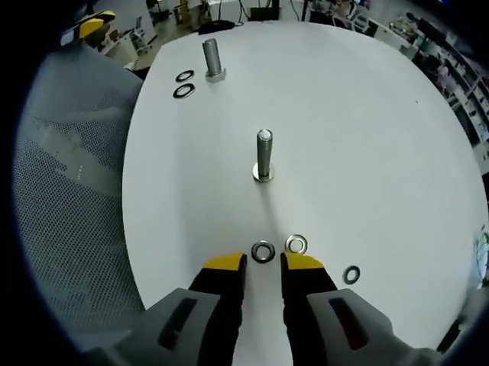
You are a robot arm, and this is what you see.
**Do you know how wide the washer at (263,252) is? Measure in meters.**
Approx. 0.021 m.

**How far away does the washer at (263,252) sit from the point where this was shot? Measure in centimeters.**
Approx. 13.0 cm.

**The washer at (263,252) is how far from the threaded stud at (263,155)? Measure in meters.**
Approx. 0.080 m.

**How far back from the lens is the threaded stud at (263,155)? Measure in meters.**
Approx. 0.109 m.

